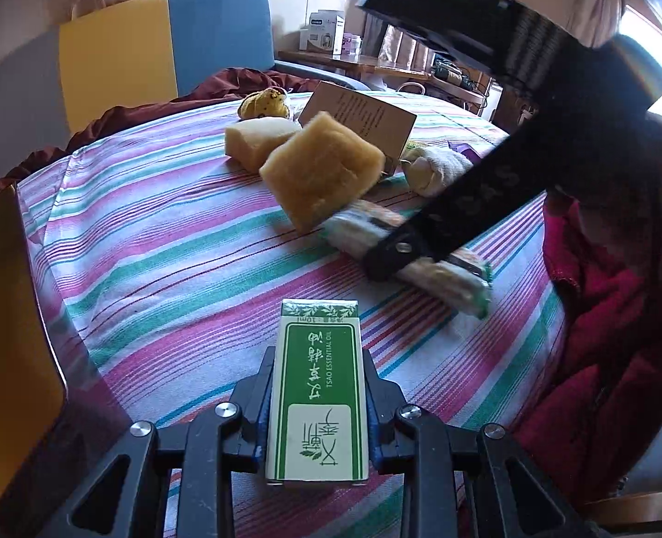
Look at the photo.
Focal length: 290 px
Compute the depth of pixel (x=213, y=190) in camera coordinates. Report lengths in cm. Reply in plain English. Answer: The image puts pixel (x=213, y=190) at a depth of 21.8 centimeters.
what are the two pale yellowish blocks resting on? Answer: they're on the table with the striped cloth.
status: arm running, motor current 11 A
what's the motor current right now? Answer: the motor current is 11 A.
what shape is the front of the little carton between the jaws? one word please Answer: rectangular
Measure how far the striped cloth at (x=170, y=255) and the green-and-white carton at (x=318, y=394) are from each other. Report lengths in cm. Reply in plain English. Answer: The direct distance between the striped cloth at (x=170, y=255) and the green-and-white carton at (x=318, y=394) works out to 13.6 centimeters.
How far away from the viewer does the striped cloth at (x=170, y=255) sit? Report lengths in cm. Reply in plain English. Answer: The striped cloth at (x=170, y=255) has a depth from the camera of 16.3 centimeters.
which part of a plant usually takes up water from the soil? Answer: the roots
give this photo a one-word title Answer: gripping
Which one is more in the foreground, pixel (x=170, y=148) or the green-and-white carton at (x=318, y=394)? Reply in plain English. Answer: From the camera's viewpoint, the closer of pixel (x=170, y=148) and the green-and-white carton at (x=318, y=394) is the green-and-white carton at (x=318, y=394).
